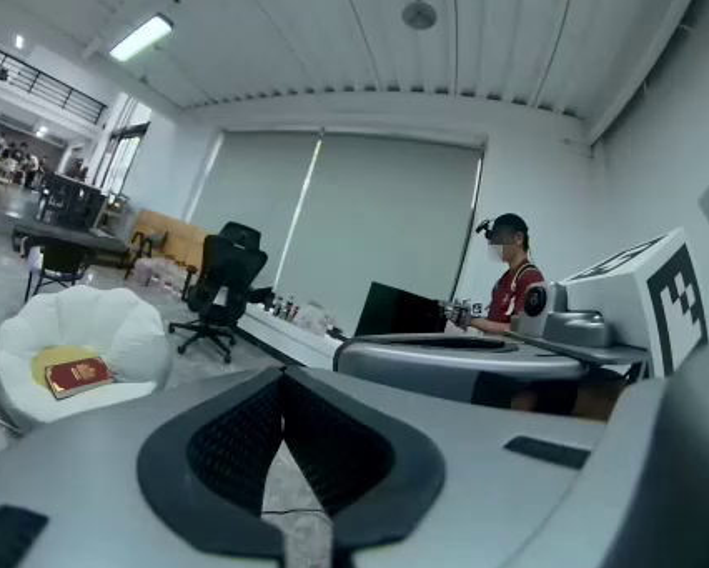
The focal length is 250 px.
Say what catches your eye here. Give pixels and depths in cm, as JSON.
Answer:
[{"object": "seat", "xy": [127, 330], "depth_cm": 96.4}, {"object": "book", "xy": [80, 377], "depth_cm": 66.6}]

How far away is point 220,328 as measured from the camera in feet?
7.379

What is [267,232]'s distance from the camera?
112.62 inches

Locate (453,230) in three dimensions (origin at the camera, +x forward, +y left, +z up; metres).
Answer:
(2.408, -0.956, 0.479)

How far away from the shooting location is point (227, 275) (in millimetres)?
1874

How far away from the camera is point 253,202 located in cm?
291.9

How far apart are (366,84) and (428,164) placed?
105.0cm

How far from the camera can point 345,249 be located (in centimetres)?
265.1

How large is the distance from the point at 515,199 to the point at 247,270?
2.323m

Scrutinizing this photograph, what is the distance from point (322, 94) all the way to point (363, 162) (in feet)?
3.223

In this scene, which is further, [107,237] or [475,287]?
[107,237]

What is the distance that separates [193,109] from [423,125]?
3731 mm

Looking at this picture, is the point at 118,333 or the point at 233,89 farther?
the point at 233,89

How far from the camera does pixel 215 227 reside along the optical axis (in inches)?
119.48

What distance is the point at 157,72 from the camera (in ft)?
6.606

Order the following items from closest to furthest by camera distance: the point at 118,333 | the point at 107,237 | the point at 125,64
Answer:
the point at 118,333
the point at 125,64
the point at 107,237

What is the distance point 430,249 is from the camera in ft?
8.069

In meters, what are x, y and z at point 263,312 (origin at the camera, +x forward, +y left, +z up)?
(2.610, 0.956, -0.327)
